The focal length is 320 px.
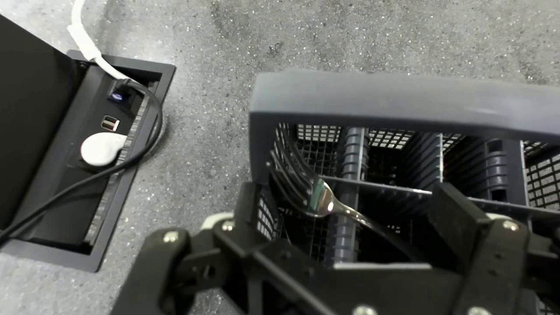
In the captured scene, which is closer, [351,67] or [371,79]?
[371,79]

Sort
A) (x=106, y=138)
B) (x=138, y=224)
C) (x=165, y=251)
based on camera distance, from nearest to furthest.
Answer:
(x=165, y=251)
(x=138, y=224)
(x=106, y=138)

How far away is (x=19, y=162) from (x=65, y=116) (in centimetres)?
6.6

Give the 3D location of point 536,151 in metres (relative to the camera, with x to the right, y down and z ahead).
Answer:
(0.202, -0.005, 0.255)

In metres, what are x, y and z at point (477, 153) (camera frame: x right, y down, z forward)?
(0.143, -0.003, 0.235)

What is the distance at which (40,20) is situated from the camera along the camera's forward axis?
1.361 ft

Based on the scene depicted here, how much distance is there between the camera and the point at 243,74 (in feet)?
1.212

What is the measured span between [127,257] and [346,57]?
1.023 ft

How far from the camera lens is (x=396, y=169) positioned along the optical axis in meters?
0.304

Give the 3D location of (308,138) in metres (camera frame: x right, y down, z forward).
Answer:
(0.026, -0.019, 0.323)

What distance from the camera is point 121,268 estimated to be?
0.298 m

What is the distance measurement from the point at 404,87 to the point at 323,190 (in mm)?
88

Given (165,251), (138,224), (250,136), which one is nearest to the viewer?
(165,251)

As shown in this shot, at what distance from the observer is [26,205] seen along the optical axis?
32.8 cm

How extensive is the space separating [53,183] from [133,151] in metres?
0.088

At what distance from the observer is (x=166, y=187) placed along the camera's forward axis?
324 millimetres

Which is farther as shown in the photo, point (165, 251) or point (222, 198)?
point (222, 198)

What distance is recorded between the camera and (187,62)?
14.92 inches

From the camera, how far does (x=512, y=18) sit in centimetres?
38.2

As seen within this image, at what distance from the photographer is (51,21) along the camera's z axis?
1.356 feet

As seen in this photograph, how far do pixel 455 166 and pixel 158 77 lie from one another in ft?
1.074

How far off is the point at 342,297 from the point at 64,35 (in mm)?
475

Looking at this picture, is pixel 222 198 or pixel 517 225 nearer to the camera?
pixel 517 225
